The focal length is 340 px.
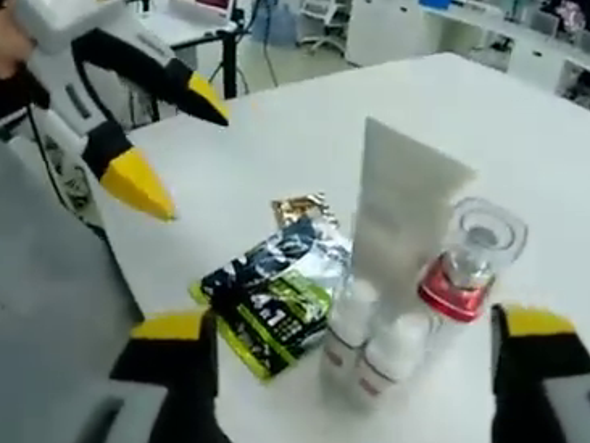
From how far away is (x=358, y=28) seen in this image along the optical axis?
2631 mm

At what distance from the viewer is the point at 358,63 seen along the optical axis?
9.238 ft

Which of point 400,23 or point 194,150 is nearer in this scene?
point 194,150

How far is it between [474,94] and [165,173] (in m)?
0.709

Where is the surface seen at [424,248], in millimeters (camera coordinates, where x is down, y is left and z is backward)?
(15, -65, -164)

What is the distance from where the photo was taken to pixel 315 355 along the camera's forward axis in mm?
259

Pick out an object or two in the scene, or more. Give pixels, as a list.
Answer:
- white mesh chair (4, 306)

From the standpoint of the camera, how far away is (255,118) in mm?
554

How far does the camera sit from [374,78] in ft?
2.396

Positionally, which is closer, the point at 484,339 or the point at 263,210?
the point at 484,339

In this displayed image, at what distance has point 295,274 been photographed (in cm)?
31.7

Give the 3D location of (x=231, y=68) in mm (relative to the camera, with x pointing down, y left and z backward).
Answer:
(-367, 168, -766)

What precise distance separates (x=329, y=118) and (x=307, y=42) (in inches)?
124.03

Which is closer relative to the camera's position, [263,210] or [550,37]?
[263,210]

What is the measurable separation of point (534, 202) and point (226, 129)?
48.3cm

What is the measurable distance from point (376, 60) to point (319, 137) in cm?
257.8

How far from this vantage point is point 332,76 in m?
0.720

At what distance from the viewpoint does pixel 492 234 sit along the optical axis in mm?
134
